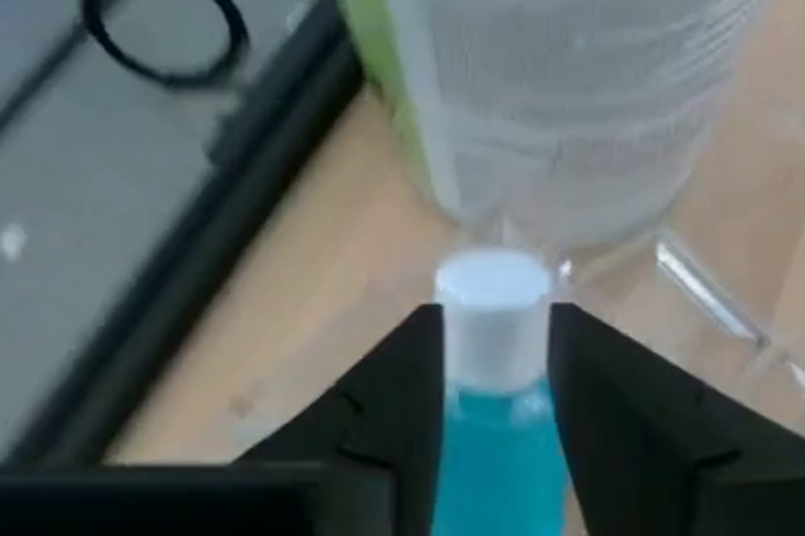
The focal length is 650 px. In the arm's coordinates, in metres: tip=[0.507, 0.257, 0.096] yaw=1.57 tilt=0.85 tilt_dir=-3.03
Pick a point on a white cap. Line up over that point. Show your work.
White cap: at (492, 291)
Going straight down, the gripper lands at: (493, 334)
Gap right in the picture ≈ 0.000 m
Gap up in the picture ≈ 0.008 m
Picture right, in the arm's axes = (cos(yaw), sin(yaw)) = (cos(1.57), sin(1.57)) = (0.001, 1.000)
Picture up, in the arm's axes = (-sin(yaw), cos(yaw)) = (-1.000, 0.001)
Move = gap right * picture right + gap up * picture up = 0.000 * (0.001, 1.000) + 0.008 * (-1.000, 0.001) = (-0.008, 0.000) m
New position = tip + move = (0.507, 0.257) + (-0.008, 0.000) = (0.499, 0.257) m
Distance to move = sqrt((-0.008)^2 + 0.000^2) = 0.008 m
Already lined up (within 0.02 m)? 0.008 < 0.02, so yes
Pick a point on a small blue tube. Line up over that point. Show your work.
Small blue tube: at (492, 418)
Going straight down, the gripper lands at: (493, 334)
Gap right in the picture ≈ -0.001 m
Gap up in the picture ≈ -0.012 m
Picture right, in the arm's axes = (cos(yaw), sin(yaw)) = (cos(1.57), sin(1.57)) = (0.001, 1.000)
Picture up, in the arm's axes = (-sin(yaw), cos(yaw)) = (-1.000, 0.001)
Move = gap right * picture right + gap up * picture up = -0.001 * (0.001, 1.000) + (-0.012) * (-1.000, 0.001) = (0.012, -0.001) m
New position = tip + move = (0.507, 0.257) + (0.012, -0.001) = (0.519, 0.256) m
Distance to move = sqrt(0.012^2 + (-0.001)^2) = 0.012 m
Already lined up (within 0.02 m)? 0.012 < 0.02, so yes
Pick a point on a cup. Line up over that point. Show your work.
Cup: at (769, 297)
Going straight down, the gripper lands at: (493, 334)
Gap right in the picture ≈ 0.079 m
Gap up in the picture ≈ 0.034 m
Picture right, in the arm's axes = (cos(yaw), sin(yaw)) = (cos(1.57), sin(1.57)) = (0.001, 1.000)
Picture up, in the arm's axes = (-sin(yaw), cos(yaw)) = (-1.000, 0.001)
Move = gap right * picture right + gap up * picture up = 0.079 * (0.001, 1.000) + 0.034 * (-1.000, 0.001) = (-0.034, 0.079) m
New position = tip + move = (0.507, 0.257) + (-0.034, 0.079) = (0.473, 0.336) m
Distance to move = sqrt((-0.034)^2 + 0.079^2) = 0.086 m
Already lined up (within 0.02 m)? 0.086 >= 0.02, so no
